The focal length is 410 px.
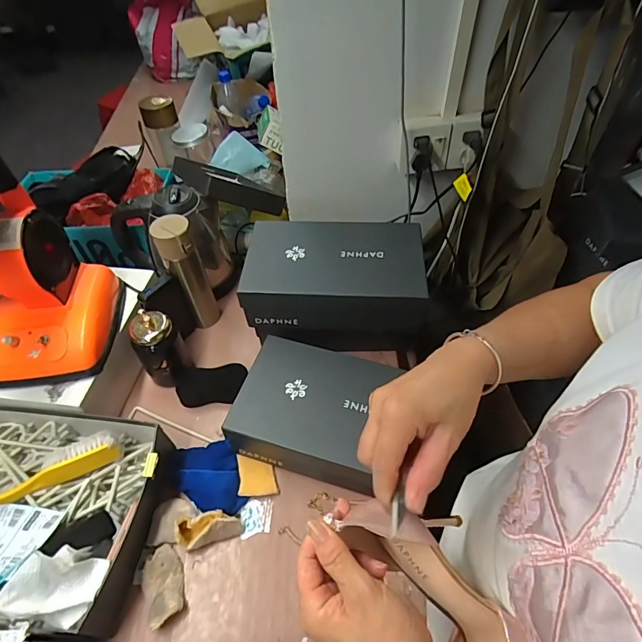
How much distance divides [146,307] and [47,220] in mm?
193

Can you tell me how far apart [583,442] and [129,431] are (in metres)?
0.637

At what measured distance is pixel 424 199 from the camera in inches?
33.90

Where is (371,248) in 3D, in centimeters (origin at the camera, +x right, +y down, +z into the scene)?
(8.4, -12.1, 69.0)

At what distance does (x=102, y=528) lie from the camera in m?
0.537

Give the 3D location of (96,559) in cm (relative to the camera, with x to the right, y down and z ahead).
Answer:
(-27.3, 29.1, 50.4)

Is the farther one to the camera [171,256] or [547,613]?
[171,256]

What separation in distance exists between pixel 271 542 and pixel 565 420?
467 mm

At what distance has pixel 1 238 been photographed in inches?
22.04

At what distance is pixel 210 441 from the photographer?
695 mm

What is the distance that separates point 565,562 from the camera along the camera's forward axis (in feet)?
0.805

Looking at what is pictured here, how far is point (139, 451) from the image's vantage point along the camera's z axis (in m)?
0.647

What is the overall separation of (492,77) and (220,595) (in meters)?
0.851

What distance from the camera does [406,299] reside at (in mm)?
638

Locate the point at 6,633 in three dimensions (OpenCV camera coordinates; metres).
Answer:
(-0.316, 0.314, 0.416)

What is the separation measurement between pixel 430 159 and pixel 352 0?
1.314 ft

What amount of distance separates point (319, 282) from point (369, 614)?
0.458 m

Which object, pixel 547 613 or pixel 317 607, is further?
pixel 317 607

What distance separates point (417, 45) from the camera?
75.5cm

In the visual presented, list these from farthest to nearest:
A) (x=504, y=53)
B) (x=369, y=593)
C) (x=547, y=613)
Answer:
(x=504, y=53) → (x=369, y=593) → (x=547, y=613)

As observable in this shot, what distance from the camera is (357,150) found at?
2.417 ft

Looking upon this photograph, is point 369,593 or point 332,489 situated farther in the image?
point 332,489

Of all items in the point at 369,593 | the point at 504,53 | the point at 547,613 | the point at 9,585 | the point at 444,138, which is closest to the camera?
the point at 547,613
